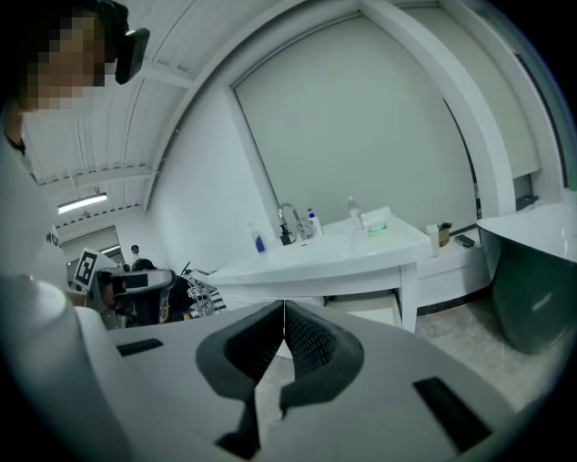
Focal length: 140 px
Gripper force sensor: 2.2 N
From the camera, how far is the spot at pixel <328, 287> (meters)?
Maybe 0.424 m.
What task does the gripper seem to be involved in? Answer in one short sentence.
The gripper is empty and facing a washbasin area, perhaps about to handle something there, but the exact task isn't clear.
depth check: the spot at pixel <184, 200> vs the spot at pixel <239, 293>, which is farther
It's the spot at pixel <184, 200>.
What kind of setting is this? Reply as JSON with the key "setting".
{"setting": "bathroom-style washing area in a large white room"}
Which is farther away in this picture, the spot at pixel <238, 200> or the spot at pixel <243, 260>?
The spot at pixel <238, 200> is the farther one.
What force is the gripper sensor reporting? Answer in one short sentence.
The gripper force sensor reads 2.2 N.
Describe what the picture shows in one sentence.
A fisheye view past a black-tipped gripper shows a white sink counter with a faucet and bottles, a dark green tub to the right, and a person partly visible at the left.
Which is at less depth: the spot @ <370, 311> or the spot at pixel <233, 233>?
The spot @ <370, 311>, by the look of it.
